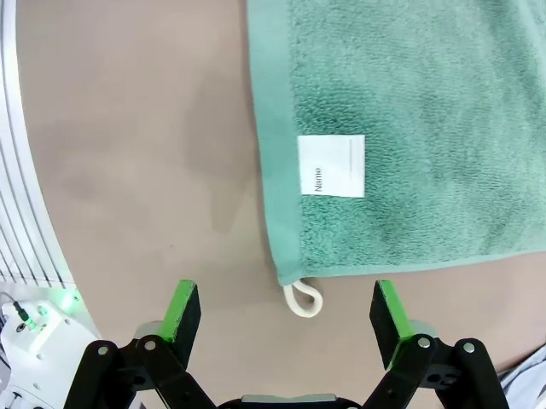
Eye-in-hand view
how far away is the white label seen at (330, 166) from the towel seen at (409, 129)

Straight line: 4.6cm.

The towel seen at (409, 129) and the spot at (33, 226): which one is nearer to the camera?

Closer: the towel seen at (409, 129)

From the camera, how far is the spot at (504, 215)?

Close to 16.5cm.

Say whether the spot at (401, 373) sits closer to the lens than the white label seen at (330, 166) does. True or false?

true

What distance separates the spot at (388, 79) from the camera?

13.2cm, roughly.

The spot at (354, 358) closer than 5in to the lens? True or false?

false

